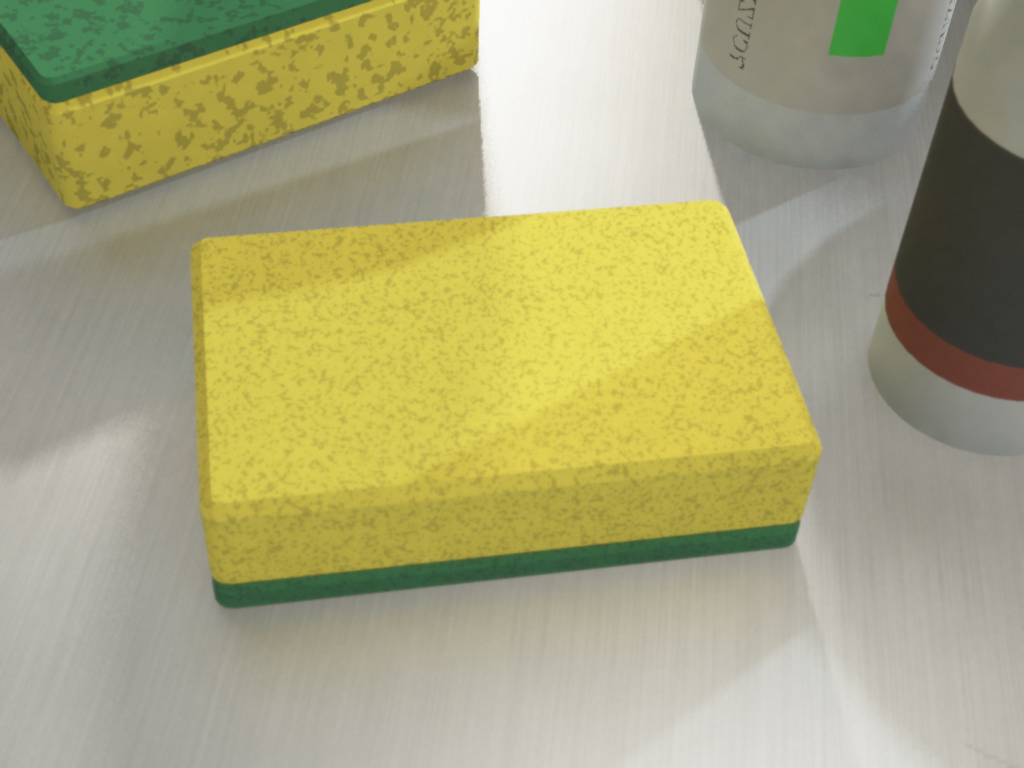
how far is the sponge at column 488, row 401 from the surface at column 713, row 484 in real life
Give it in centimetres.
About 3.9 cm
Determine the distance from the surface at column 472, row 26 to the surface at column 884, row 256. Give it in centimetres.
About 10.6 cm
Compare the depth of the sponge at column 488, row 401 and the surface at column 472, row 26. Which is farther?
The surface at column 472, row 26
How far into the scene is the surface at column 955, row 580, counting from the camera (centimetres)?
About 26.2 cm
